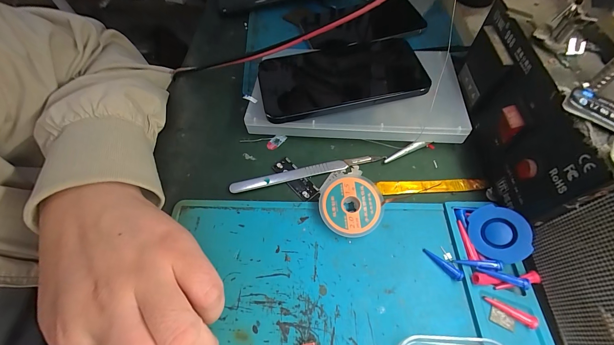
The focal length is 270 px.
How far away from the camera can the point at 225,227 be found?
0.667 ft

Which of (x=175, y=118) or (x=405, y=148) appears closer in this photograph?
(x=405, y=148)

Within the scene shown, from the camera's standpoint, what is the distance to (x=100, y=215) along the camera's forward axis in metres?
0.158

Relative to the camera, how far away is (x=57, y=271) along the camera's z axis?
14.2cm

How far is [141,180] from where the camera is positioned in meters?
0.184

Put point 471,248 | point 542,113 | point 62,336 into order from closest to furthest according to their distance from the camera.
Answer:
1. point 62,336
2. point 542,113
3. point 471,248

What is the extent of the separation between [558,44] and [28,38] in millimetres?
385

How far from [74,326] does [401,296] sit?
6.96 inches

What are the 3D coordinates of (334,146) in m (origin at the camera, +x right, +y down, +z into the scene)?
(0.025, -0.024, 0.247)

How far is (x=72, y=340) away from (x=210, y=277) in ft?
0.207

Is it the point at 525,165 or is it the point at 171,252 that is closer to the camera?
the point at 171,252

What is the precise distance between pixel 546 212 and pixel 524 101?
72 millimetres

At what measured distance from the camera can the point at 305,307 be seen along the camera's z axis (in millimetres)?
175

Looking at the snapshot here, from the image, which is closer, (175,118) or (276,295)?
(276,295)

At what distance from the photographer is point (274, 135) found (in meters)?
0.247

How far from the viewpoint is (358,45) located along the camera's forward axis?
1.184 feet

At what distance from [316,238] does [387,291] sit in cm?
5.8

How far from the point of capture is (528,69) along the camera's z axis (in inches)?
6.95

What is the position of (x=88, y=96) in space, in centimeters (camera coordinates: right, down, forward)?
(-16.2, -5.7, 20.2)

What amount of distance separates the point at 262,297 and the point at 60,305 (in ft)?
0.336

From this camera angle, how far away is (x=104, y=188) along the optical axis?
17.1cm

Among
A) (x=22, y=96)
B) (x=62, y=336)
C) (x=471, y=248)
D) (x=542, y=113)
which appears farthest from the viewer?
(x=22, y=96)

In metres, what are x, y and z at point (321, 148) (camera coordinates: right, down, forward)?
(0.013, -0.022, 0.245)
